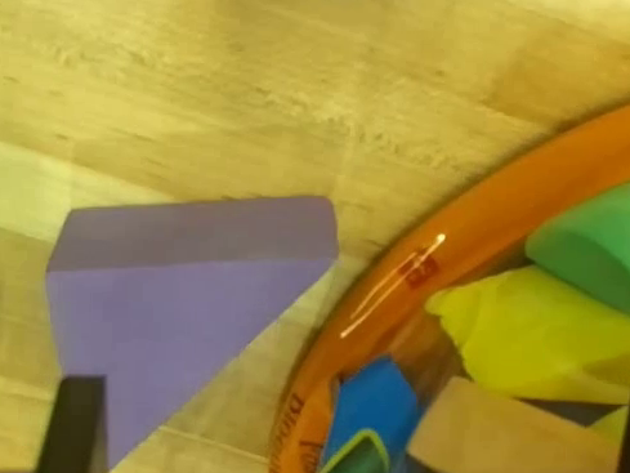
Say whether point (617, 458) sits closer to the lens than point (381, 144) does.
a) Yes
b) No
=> a
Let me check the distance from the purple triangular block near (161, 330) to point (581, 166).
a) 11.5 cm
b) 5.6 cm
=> a
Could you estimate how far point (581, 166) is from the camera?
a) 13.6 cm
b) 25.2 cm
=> b
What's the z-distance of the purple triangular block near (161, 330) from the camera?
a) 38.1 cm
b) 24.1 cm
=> b
